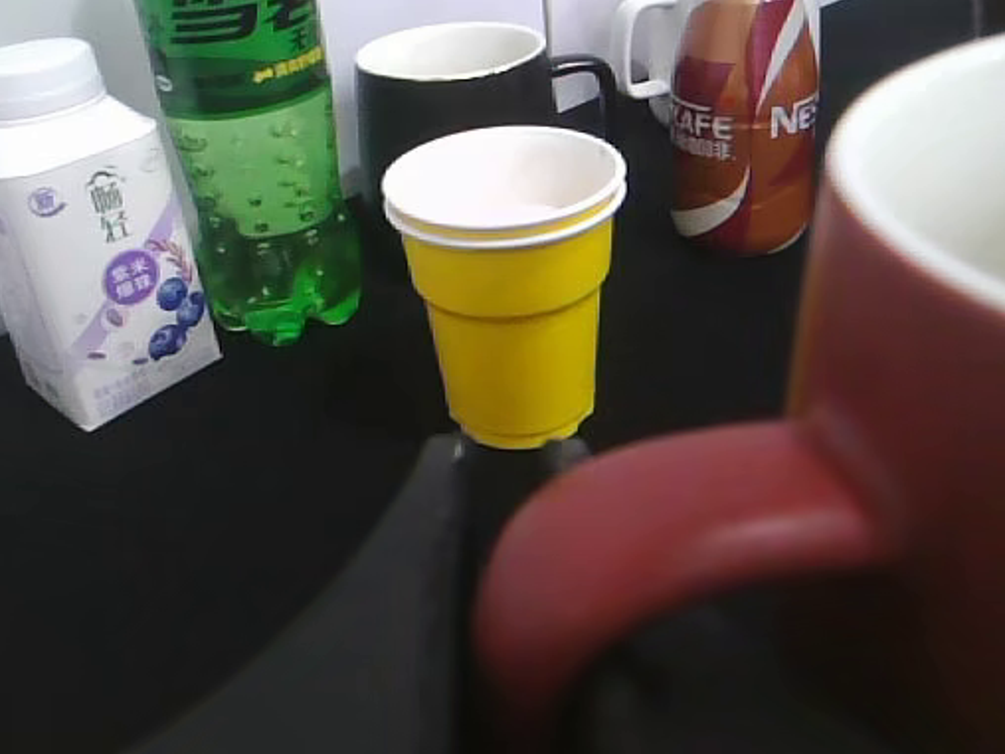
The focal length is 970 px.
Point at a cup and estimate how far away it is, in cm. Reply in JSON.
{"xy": [511, 339], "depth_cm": 28.0}
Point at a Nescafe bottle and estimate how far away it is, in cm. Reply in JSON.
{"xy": [744, 78], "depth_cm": 36.3}
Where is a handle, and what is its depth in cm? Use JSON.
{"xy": [634, 4], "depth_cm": 49.4}
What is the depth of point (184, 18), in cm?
30.5
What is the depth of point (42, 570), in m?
0.266
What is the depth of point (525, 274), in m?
0.267
